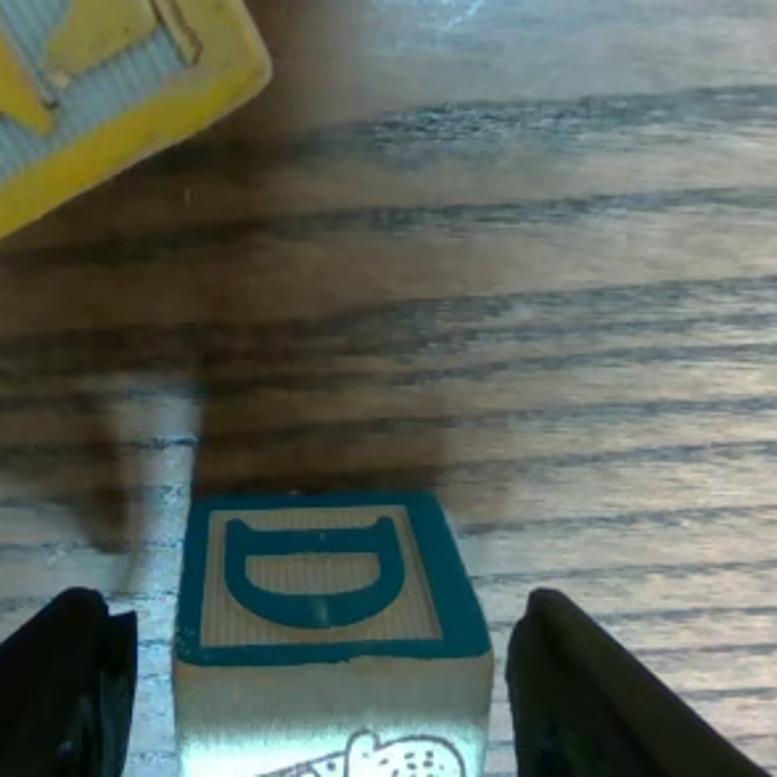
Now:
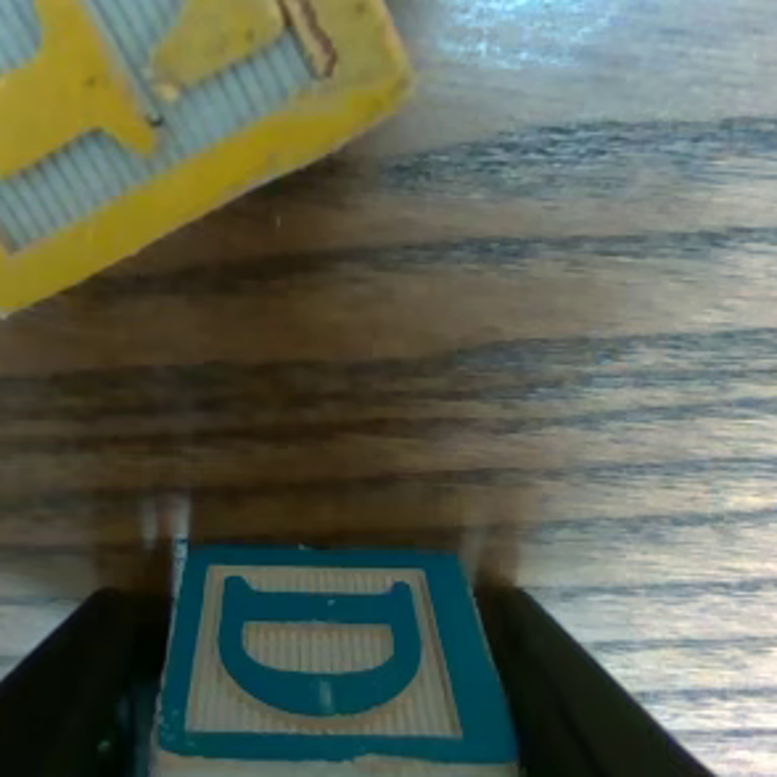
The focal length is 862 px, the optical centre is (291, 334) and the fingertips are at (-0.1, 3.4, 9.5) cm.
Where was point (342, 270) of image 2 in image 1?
[247, 240]
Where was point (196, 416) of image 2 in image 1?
[121, 375]
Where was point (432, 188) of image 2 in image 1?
[323, 164]
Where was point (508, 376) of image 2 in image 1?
[402, 333]
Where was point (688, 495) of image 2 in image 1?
[568, 438]
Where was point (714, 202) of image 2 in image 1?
[578, 172]
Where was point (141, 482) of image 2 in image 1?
[74, 437]
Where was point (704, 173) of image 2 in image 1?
[567, 146]
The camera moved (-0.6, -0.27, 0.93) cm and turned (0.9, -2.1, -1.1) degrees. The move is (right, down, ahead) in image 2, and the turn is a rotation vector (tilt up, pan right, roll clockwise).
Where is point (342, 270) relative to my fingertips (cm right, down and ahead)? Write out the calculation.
Same point in image 1: (247, 240)
Lens distortion: small
Without the rotation = (247, 240) rotated by (-0.9, 2.1, 1.1) degrees = (280, 253)
Disparity in x = 280 - 342 = -62 px
Pixels from centre = 280 - 291 = -11 px
Depth = (focal length × move right - pixels from centre × move ahead) / disparity = (862 × (-0.6) - (-11) × 0.93) / (-62) = (-517.2 - (-10.23)) / (-62) = -506.97 / (-62) = 8.2 cm
Right of the camera = (x - centre x) × depth / focal length = (342 - 291) × 8.2 / 862 = 0.5 cm
Down from the camera = (y - centre y) × depth / focal length = (270 - 334) × 8.2 / 862 = -0.6 cm
From the fingertips = (right, down, depth) - fingertips = (0.5, -0.6, 8.2) - (-0.1, 3.4, 9.5) = (0.6, -4.0, -1.3) cm
Between the fingers? no
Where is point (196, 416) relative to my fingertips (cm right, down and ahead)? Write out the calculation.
Same point in image 1: (121, 375)
Lens distortion: small
Without the rotation = (121, 375) rotated by (-0.9, 2.1, 1.1) degrees = (153, 385)
Disparity in x = 153 - 196 = -43 px
Pixels from centre = 153 - 291 = -138 px
Depth = (focal length × move right - pixels from centre × move ahead) / disparity = (862 × (-0.6) - (-138) × 0.93) / (-43) = (-517.2 - (-128.34)) / (-43) = -388.86 / (-43) = 9.0 cm
Right of the camera = (x - centre x) × depth / focal length = (196 - 291) × 9.0 / 862 = -1.0 cm
Down from the camera = (y - centre y) × depth / focal length = (416 - 334) × 9.0 / 862 = 0.9 cm
From the fingertips = (right, down, depth) - fingertips = (-1.0, 0.9, 9.0) - (-0.1, 3.4, 9.5) = (-0.9, -2.5, -0.5) cm
Between the fingers? no
